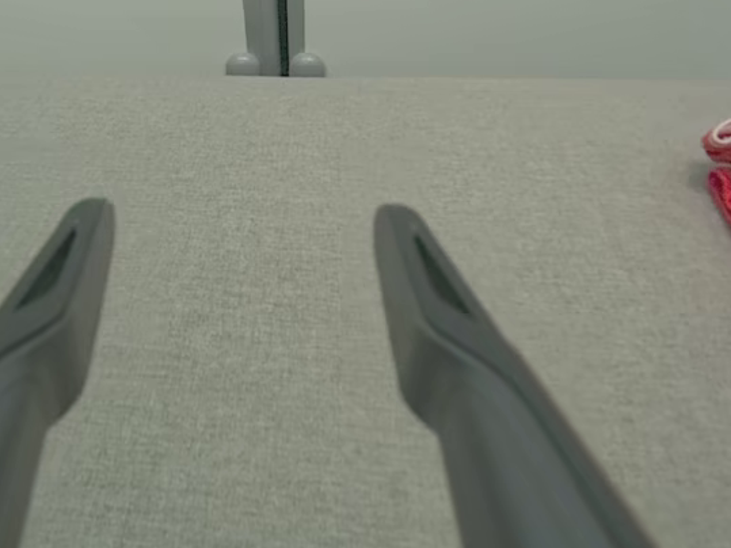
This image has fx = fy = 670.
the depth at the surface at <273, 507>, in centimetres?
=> 19.9 centimetres
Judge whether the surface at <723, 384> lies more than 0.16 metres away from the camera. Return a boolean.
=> True
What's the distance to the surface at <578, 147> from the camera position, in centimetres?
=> 34.9 centimetres
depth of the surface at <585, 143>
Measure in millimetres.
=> 352 millimetres
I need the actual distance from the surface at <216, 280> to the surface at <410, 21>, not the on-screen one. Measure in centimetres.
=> 48.5 centimetres
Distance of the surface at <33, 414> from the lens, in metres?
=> 0.071 metres
